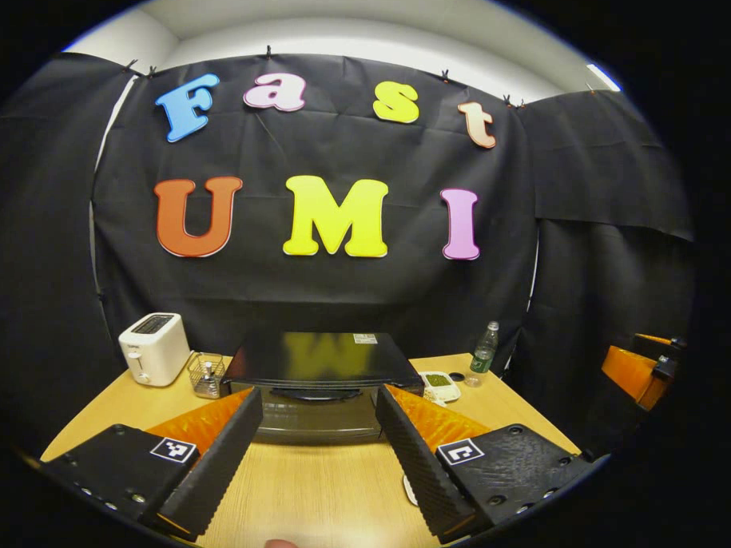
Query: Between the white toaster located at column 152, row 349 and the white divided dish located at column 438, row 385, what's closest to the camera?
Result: the white toaster
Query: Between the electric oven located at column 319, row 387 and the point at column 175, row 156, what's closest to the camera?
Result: the electric oven located at column 319, row 387
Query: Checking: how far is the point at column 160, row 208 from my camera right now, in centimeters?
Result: 61.7 centimeters
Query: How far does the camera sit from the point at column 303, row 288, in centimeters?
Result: 80.9 centimeters
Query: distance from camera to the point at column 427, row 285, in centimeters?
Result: 89.9 centimeters
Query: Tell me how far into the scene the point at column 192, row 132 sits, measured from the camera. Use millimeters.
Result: 610 millimeters
